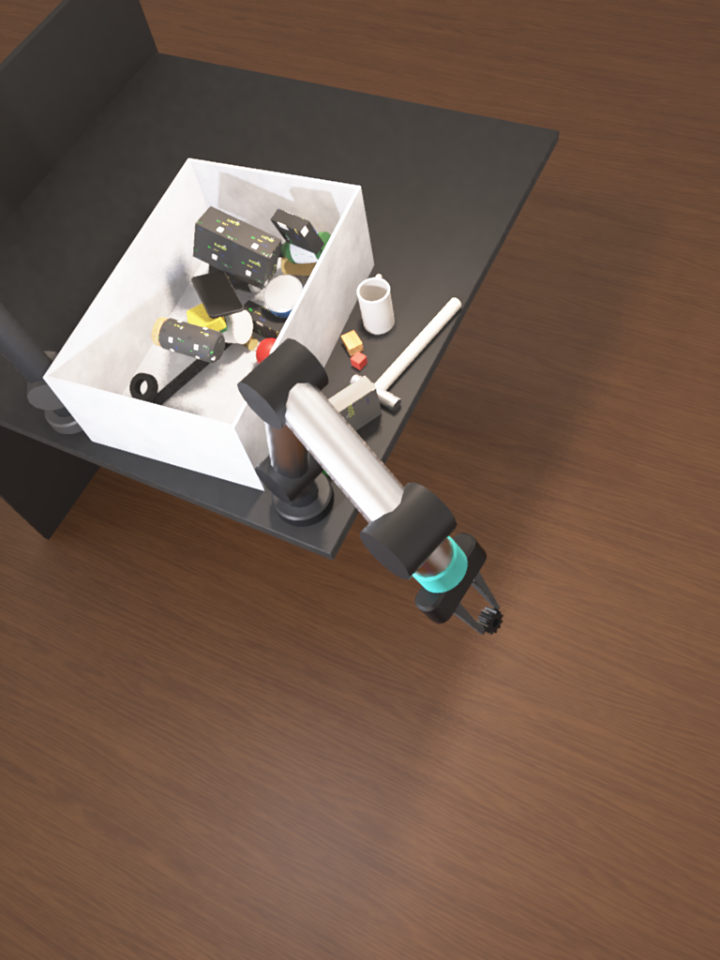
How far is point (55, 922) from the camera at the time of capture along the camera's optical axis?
6.958 ft

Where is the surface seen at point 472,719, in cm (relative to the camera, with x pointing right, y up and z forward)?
(29.9, -63.3, 222.4)

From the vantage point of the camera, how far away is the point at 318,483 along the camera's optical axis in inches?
61.94

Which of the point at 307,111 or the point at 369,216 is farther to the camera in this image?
the point at 307,111

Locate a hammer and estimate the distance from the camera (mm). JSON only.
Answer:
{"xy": [411, 355], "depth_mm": 1707}

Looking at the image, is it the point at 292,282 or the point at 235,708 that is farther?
the point at 235,708

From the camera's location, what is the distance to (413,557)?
1.068 m

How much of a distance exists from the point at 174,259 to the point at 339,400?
55.4 centimetres

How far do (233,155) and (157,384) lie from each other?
2.466 ft

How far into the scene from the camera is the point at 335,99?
2178 mm

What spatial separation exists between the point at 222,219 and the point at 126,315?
27.8 centimetres

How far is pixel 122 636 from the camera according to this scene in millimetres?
2484

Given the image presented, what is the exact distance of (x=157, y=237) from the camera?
1760 millimetres

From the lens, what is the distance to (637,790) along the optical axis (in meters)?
2.083

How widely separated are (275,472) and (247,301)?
1.724 feet

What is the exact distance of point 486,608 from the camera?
1.300 m

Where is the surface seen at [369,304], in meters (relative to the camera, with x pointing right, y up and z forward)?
(0.020, 0.354, 1.695)
